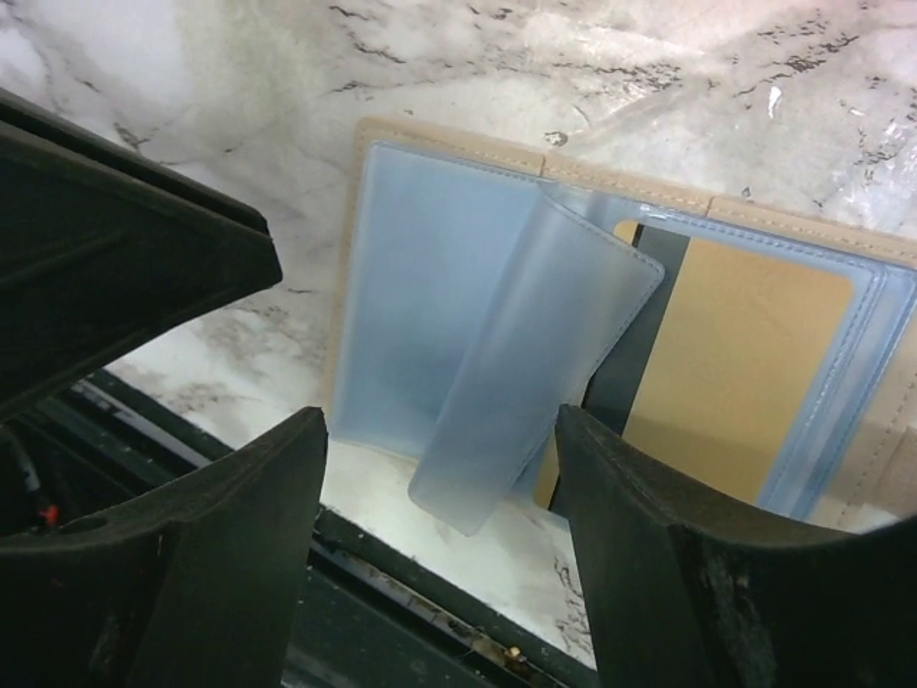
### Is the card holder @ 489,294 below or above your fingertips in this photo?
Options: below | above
above

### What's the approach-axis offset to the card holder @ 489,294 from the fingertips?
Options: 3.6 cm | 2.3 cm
3.6 cm

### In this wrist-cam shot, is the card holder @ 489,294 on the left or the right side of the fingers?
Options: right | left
right

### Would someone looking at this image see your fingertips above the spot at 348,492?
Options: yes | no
yes

